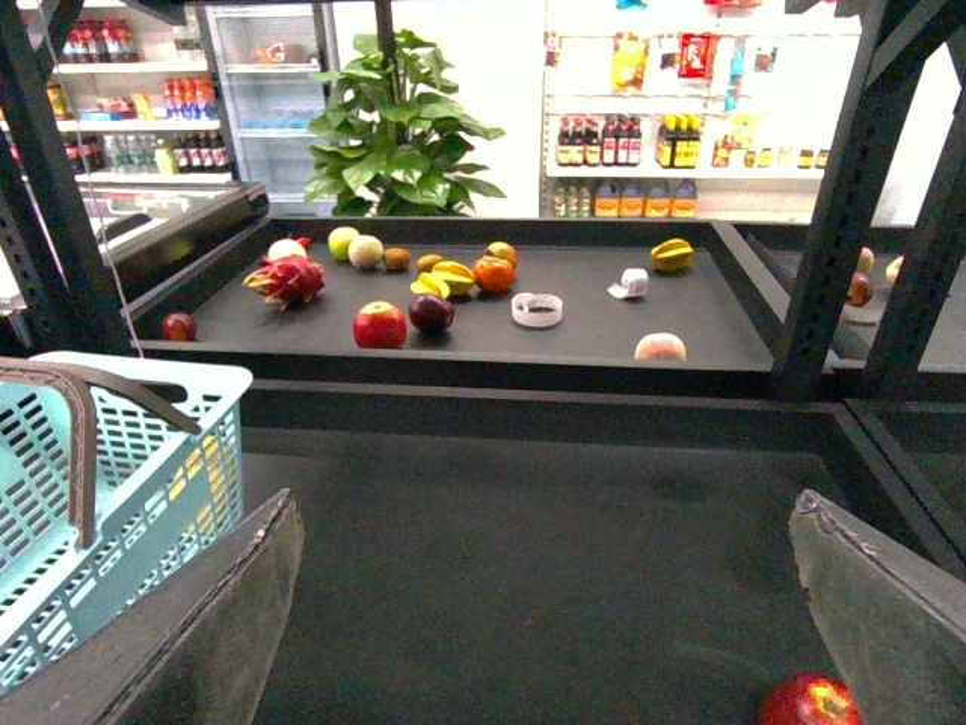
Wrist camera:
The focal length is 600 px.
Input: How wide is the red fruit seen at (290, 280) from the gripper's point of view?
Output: 131 millimetres
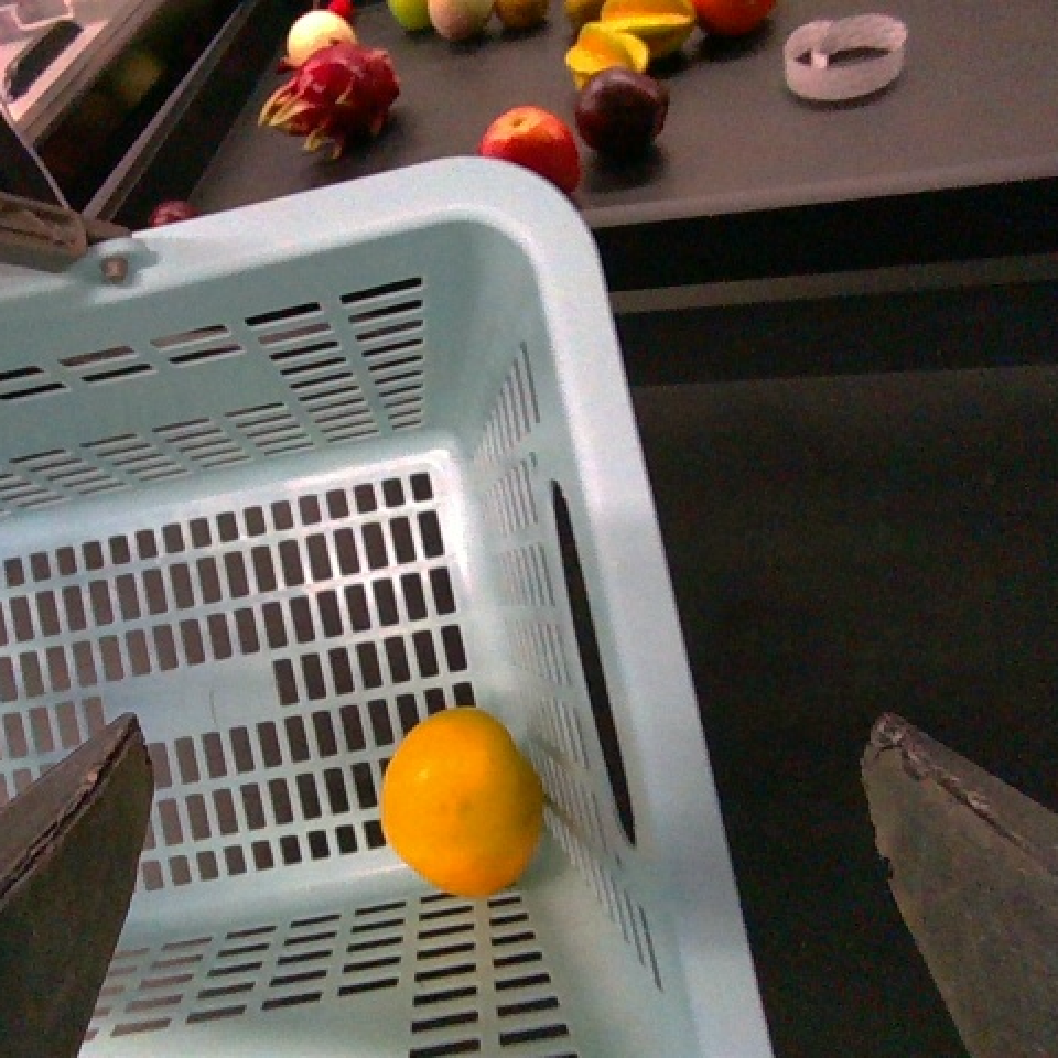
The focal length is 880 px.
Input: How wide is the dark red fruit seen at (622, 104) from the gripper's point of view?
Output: 78 millimetres
